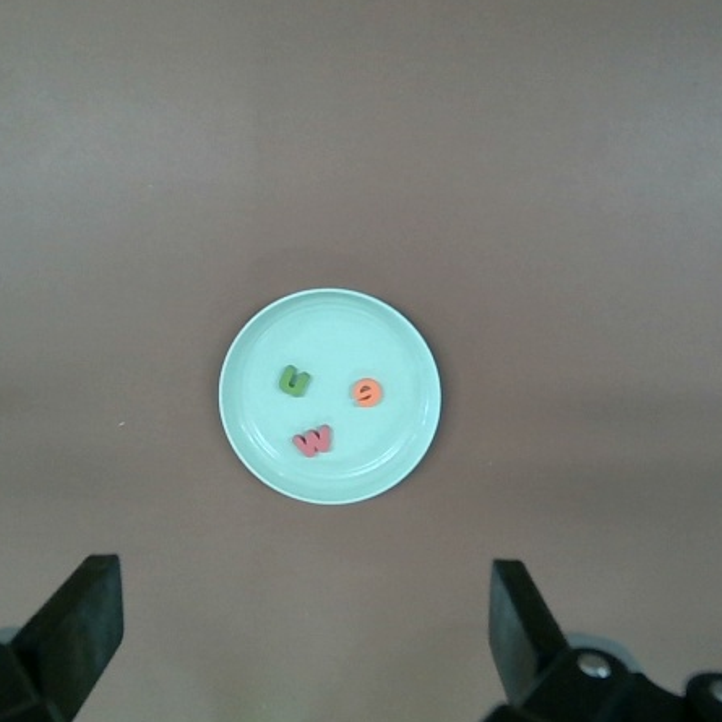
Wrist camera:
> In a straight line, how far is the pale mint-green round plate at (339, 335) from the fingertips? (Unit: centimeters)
41.0
